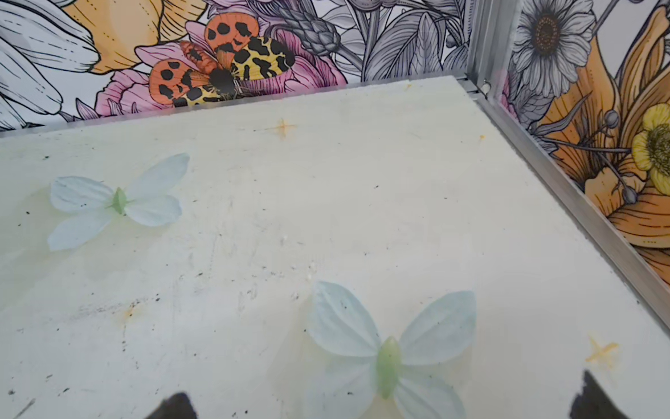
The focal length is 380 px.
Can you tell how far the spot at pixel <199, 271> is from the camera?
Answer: 27.4cm.
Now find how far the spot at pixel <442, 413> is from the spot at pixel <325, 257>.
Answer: 11.8cm.
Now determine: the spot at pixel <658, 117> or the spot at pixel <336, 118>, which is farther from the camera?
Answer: The spot at pixel <336, 118>.
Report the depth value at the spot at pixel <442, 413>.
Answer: 19.7cm.
